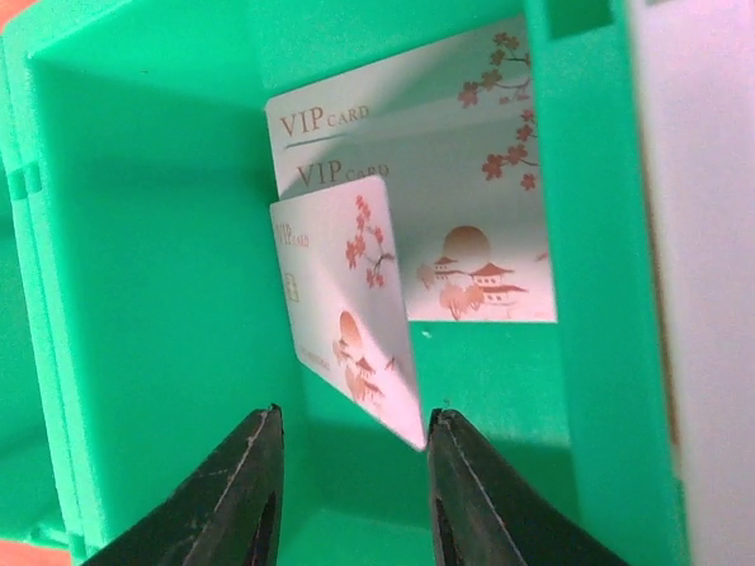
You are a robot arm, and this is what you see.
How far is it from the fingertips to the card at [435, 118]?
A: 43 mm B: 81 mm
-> B
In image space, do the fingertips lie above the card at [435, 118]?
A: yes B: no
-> B
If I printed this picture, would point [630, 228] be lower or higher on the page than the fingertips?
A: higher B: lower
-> A
